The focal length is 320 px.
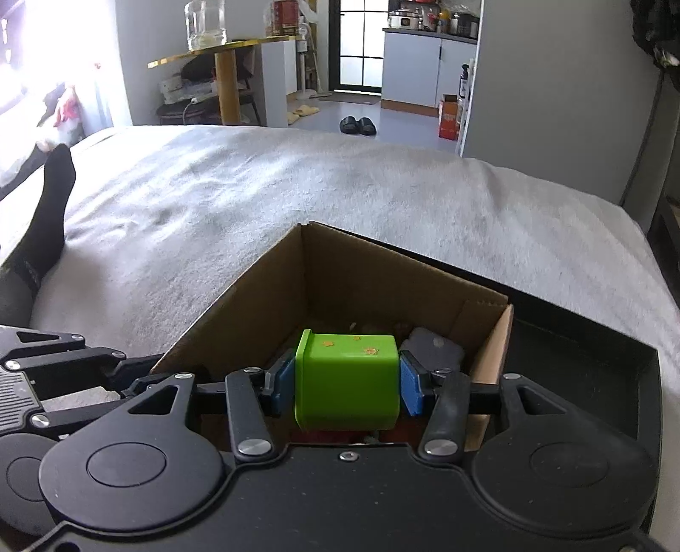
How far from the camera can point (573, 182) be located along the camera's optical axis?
3.717 feet

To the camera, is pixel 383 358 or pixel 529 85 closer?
pixel 383 358

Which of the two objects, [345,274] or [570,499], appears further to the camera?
[345,274]

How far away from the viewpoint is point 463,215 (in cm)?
39.5

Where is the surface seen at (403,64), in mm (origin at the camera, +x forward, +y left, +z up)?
(2000, -425, 1641)

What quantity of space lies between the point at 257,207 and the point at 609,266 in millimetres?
481

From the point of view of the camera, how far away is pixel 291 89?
2448mm

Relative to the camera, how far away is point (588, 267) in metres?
0.315

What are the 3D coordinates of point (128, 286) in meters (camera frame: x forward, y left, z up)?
(0.276, 0.232, -0.009)

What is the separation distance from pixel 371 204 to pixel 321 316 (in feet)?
0.718

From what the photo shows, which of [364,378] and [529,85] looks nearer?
[364,378]

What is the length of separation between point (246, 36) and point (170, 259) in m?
1.508

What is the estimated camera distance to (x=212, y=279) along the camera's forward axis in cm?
28.6

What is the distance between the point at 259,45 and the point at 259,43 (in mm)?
796

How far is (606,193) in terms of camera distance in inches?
42.59

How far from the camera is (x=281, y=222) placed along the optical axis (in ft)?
1.195

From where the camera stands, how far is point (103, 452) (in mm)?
42

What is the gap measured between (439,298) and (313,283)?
0.297ft

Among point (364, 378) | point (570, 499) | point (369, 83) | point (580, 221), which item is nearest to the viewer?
point (570, 499)

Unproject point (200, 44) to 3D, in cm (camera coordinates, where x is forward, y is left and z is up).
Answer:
(59.0, 38.8, 61.3)

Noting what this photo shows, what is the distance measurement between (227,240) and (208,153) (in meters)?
0.342

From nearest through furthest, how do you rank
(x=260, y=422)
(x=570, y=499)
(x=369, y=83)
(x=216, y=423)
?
1. (x=570, y=499)
2. (x=260, y=422)
3. (x=216, y=423)
4. (x=369, y=83)

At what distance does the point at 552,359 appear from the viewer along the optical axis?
0.730 feet
